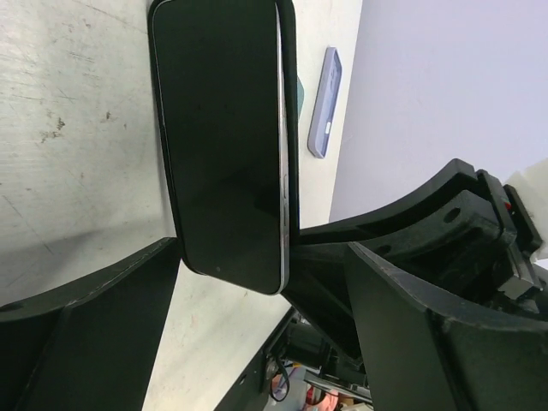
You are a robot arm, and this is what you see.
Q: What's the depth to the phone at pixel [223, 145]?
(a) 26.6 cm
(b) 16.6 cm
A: b
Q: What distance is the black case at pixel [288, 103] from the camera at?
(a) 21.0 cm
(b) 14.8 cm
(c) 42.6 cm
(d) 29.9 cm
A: b
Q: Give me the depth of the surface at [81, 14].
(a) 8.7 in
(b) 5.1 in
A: b
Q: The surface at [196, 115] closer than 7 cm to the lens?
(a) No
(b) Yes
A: a
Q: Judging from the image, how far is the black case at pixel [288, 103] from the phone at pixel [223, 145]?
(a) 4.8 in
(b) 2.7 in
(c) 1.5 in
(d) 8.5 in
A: c
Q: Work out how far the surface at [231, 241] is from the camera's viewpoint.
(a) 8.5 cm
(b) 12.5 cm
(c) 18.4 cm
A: c
